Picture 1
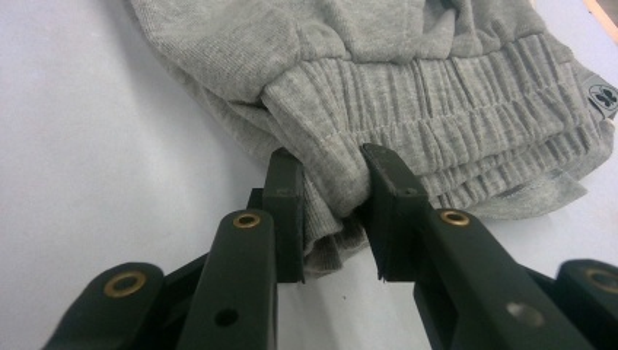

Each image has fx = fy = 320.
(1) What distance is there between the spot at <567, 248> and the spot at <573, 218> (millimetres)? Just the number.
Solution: 20
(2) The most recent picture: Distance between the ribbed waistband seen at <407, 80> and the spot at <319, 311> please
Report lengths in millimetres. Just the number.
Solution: 81
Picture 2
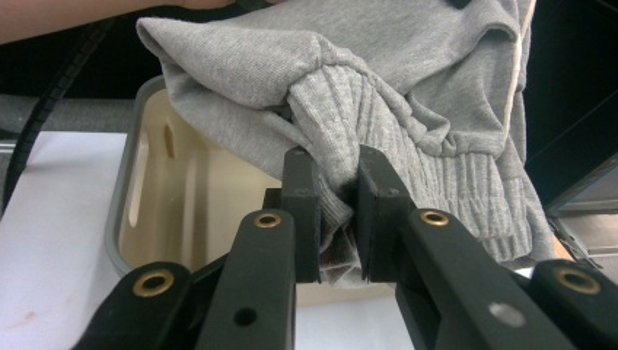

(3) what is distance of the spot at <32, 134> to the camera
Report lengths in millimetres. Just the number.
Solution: 266
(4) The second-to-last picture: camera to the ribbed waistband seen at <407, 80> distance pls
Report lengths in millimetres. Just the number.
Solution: 106
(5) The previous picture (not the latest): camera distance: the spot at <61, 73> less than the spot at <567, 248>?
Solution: Yes.
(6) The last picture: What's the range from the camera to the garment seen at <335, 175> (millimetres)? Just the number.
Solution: 98
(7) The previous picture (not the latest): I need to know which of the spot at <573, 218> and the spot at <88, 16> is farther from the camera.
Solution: spot at <573, 218>
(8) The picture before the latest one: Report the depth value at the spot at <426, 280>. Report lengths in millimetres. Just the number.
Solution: 69
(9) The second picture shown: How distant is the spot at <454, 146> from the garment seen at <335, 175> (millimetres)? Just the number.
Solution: 68
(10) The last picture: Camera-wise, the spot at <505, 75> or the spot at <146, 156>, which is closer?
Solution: spot at <505, 75>
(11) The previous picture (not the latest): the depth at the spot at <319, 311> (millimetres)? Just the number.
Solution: 103
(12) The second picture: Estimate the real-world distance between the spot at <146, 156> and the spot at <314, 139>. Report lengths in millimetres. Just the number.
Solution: 206
